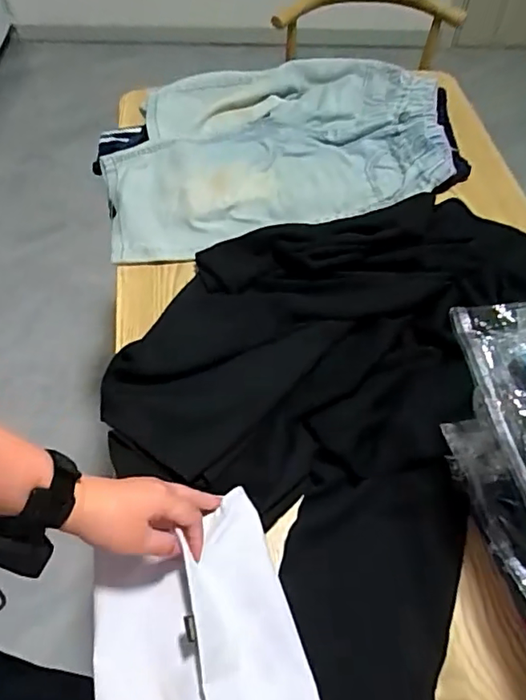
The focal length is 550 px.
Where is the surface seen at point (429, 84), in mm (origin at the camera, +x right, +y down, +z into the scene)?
(274, -437, 908)

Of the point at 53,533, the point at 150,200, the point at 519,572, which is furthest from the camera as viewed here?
the point at 53,533

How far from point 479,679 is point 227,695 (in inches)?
8.30

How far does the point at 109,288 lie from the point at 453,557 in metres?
1.387

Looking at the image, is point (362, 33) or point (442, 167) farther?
point (362, 33)

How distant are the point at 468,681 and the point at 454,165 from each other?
672 mm

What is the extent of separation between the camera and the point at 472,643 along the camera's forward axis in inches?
18.76

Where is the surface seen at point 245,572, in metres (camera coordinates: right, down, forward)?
(-0.016, 0.203, 0.503)

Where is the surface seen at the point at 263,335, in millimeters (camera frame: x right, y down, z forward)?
(0, -18, 652)

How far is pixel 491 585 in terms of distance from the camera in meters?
0.496

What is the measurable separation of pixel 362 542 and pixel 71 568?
899 mm

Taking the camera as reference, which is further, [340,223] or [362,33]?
[362,33]

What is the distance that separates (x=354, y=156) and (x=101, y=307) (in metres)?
1.022

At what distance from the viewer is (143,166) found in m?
0.814

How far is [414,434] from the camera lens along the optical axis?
57.2 cm

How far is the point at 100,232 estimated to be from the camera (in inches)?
74.10

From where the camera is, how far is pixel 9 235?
190.2cm

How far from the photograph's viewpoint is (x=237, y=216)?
2.538 ft

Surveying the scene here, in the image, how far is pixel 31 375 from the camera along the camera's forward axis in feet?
5.119

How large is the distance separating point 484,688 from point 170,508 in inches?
11.88

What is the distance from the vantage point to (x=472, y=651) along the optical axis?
473 millimetres

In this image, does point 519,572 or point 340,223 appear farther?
point 340,223

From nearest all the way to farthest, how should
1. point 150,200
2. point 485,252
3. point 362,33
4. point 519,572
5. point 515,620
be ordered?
1. point 519,572
2. point 515,620
3. point 485,252
4. point 150,200
5. point 362,33
